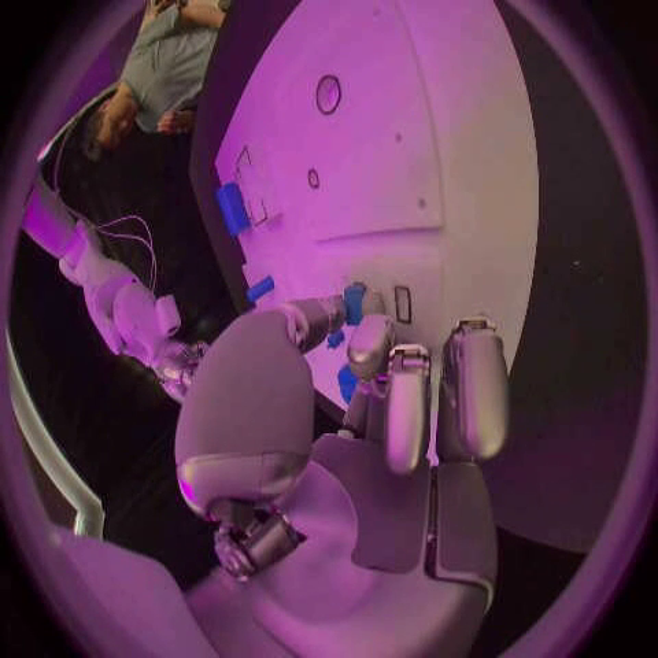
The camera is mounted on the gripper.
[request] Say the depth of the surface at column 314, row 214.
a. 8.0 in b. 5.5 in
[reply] b
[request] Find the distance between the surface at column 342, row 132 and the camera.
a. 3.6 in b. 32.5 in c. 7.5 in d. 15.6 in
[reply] a
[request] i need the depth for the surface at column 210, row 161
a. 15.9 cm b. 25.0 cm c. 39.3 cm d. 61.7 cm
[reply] b
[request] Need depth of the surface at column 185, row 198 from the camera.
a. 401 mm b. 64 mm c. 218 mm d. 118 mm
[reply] a
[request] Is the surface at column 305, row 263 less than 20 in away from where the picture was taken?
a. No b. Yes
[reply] b
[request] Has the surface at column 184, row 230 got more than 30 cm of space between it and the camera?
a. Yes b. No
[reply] a
